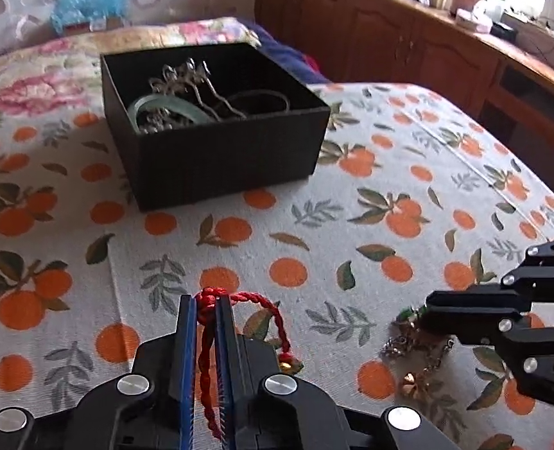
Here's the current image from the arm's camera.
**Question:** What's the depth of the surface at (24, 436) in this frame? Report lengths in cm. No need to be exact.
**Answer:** 5 cm

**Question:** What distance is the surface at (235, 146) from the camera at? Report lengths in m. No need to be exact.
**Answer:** 0.23 m

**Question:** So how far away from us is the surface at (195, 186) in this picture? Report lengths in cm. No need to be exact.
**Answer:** 23 cm

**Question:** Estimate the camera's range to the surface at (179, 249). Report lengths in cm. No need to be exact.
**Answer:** 22 cm

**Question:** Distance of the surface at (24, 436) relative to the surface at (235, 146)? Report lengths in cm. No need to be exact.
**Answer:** 20 cm

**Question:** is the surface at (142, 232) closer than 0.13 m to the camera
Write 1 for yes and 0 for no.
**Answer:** 0

